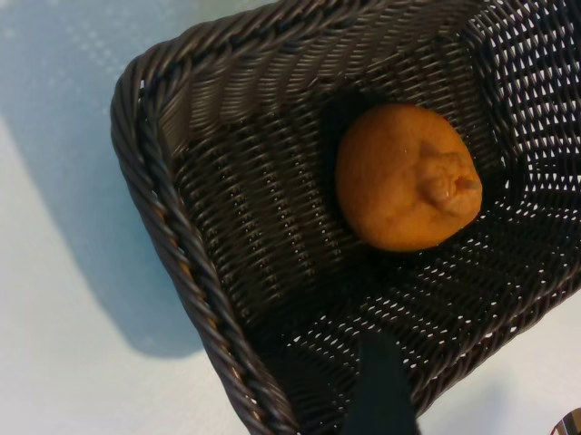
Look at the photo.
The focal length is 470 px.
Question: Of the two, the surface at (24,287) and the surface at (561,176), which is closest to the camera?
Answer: It looks like the surface at (24,287) is nearer.

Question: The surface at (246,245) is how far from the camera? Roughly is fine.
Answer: Looks like 30 centimetres.

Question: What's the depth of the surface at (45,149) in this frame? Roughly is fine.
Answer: 25 centimetres.

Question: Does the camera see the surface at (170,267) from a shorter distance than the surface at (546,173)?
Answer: Yep

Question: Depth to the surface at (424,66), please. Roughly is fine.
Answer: It's 35 centimetres away.

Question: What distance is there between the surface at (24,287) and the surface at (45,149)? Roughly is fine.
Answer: Roughly 7 centimetres.

